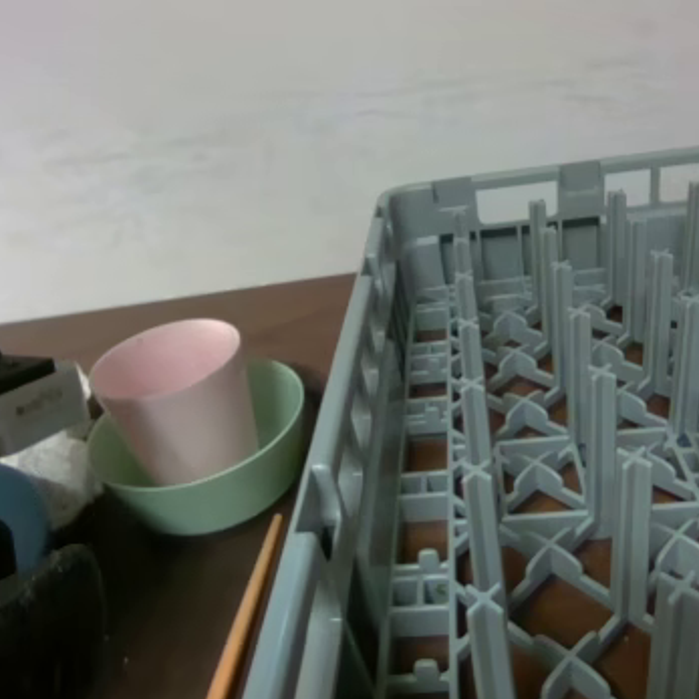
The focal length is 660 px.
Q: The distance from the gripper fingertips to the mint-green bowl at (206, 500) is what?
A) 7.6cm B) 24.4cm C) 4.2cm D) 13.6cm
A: B
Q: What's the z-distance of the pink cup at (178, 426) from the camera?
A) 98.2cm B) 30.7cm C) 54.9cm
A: B
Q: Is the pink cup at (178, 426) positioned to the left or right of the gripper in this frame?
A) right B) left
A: B
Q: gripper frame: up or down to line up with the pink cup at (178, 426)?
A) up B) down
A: B
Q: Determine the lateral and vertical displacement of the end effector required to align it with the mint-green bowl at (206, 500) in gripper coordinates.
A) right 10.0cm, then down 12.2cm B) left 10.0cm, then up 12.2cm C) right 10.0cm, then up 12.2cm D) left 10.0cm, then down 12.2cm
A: D
